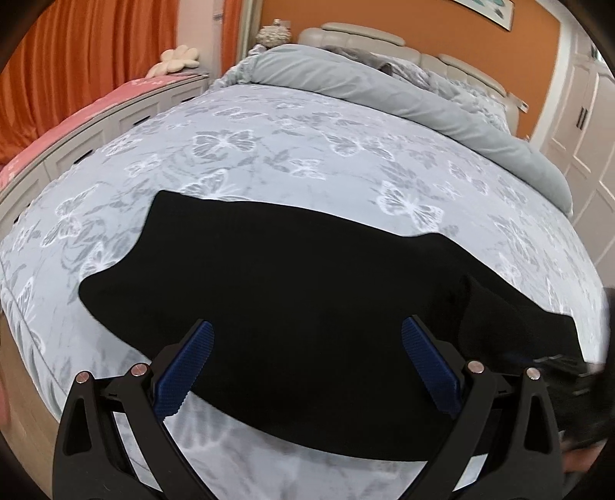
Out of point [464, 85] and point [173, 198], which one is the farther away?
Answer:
Point [464, 85]
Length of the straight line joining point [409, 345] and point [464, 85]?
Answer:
Around 1913 millimetres
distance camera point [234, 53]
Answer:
Around 1308 millimetres
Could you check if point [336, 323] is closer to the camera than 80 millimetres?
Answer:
No
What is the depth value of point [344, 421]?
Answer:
Around 125 millimetres
